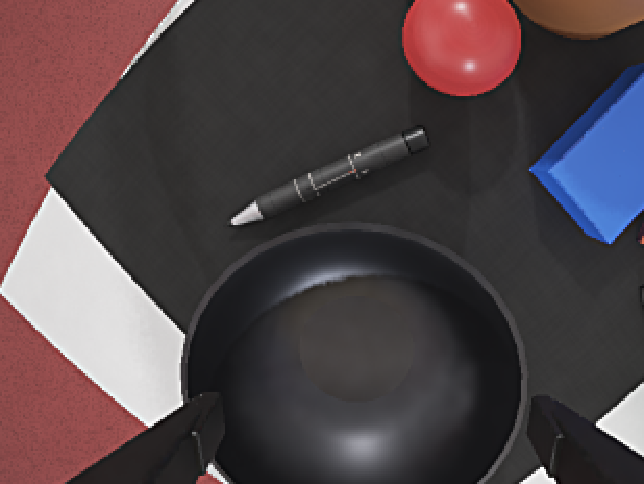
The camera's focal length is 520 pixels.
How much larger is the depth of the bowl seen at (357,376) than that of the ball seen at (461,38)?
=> About 3 in further away.
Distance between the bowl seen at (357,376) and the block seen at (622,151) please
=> It's about 7 in.
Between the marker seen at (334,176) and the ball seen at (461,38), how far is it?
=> Around 4 in, point to point.
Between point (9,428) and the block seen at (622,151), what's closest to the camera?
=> The nearer one is the block seen at (622,151).
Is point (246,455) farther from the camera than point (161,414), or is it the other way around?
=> Point (161,414), by depth.
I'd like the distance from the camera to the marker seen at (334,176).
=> 10 in, roughly.
